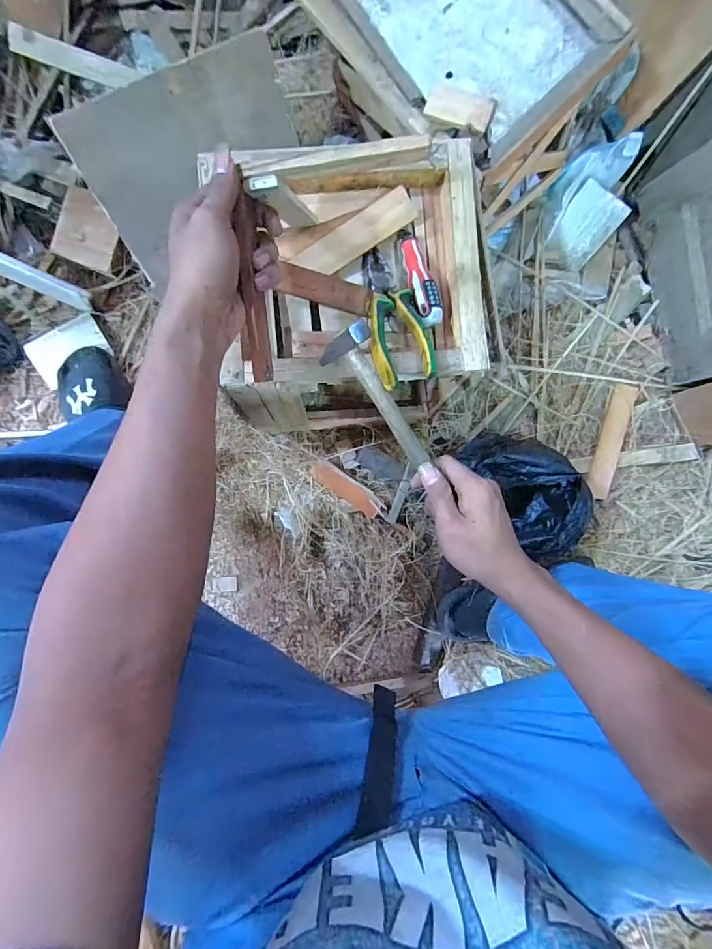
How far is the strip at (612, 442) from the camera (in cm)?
71.5
